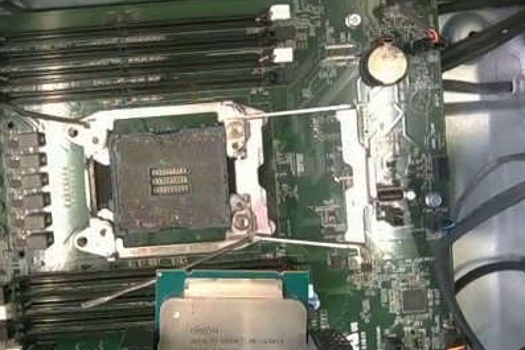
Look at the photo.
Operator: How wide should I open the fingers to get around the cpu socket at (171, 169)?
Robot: Roughly 3.4 inches.
